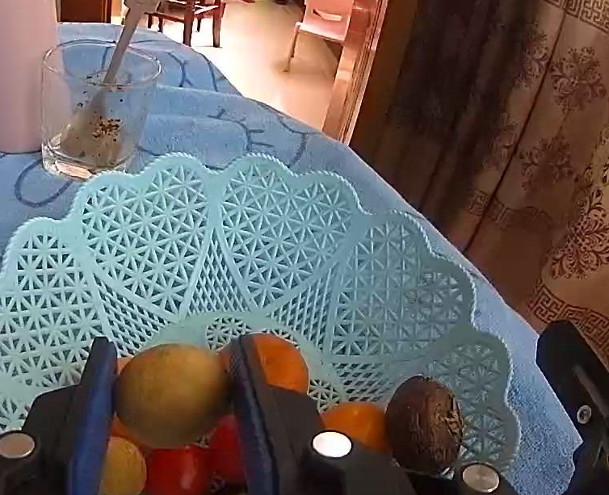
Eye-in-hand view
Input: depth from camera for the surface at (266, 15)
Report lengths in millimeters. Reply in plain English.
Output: In this image, the depth of the surface at (266, 15) is roughly 3492 mm.
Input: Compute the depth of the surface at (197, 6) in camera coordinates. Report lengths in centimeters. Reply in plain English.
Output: In camera coordinates, the surface at (197, 6) has a depth of 254.6 cm.
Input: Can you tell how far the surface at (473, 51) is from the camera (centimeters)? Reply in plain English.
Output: Along the camera's viewing axis, the surface at (473, 51) is 91.1 cm out.
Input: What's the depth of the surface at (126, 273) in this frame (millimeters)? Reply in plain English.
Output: The z-distance from the camera to the surface at (126, 273) is 219 mm.
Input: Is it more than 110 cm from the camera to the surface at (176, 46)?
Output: Nope.
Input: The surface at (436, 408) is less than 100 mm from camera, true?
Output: Nope.
